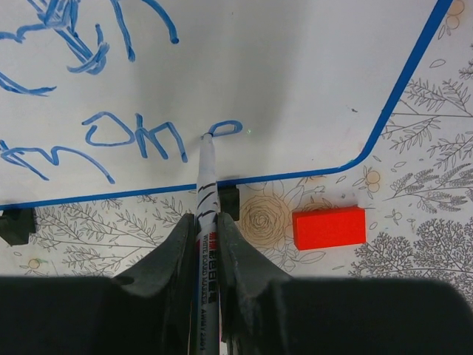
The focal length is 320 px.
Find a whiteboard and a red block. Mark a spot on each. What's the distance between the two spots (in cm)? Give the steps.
Whiteboard: at (60, 95), depth: about 14.6 cm
Red block: at (327, 228), depth: about 23.0 cm
Offset in the image plane: about 17.1 cm
Depth offset = 23.0 - 14.6 = 8.4 cm
Distance = sqrt(offset in the image plane^2 + depth offset^2) = sqrt(17.1^2 + 8.4^2) = 19.1 cm
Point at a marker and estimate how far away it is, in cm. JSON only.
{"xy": [205, 325], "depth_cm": 10.1}
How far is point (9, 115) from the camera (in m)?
0.153
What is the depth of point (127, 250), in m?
0.244
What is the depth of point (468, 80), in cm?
23.0
